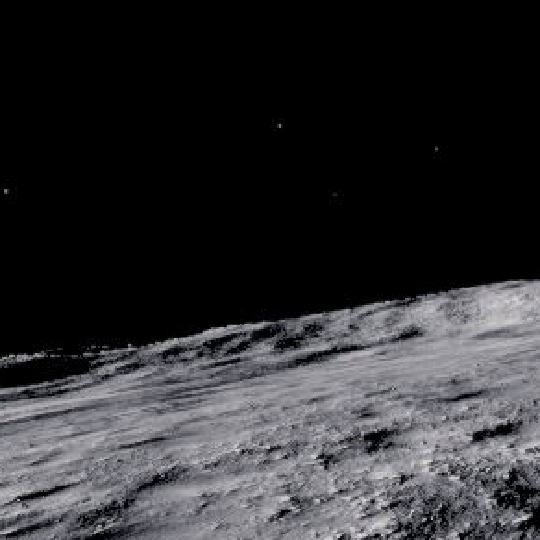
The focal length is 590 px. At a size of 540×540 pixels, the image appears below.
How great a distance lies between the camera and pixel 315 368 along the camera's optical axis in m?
21.2

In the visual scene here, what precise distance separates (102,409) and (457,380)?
31.2 feet

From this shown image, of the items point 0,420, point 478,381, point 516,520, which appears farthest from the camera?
point 0,420

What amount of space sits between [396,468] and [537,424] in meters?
1.69

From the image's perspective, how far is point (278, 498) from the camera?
4026 millimetres

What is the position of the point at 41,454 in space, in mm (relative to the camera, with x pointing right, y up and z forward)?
(-3188, -2608, 7592)

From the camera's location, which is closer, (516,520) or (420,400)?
(516,520)

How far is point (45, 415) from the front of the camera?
16774 mm

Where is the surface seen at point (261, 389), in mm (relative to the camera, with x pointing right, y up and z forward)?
(-250, -2930, 13874)

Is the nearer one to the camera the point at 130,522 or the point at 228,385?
the point at 130,522

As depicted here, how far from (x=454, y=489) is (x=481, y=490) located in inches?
6.5

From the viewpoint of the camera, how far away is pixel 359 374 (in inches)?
551

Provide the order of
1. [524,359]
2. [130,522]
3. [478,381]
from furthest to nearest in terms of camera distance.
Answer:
1. [524,359]
2. [478,381]
3. [130,522]

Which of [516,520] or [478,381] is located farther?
[478,381]

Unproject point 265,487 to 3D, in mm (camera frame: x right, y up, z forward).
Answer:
(-43, -1684, 4370)

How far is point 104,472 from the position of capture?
224 inches

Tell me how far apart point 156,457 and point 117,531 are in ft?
8.44

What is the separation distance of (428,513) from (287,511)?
2.77ft

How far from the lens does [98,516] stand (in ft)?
13.2

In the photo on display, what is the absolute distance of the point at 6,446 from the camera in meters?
9.20

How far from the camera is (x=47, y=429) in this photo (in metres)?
11.3

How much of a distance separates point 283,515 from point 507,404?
3950 mm

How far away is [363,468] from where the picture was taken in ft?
15.1
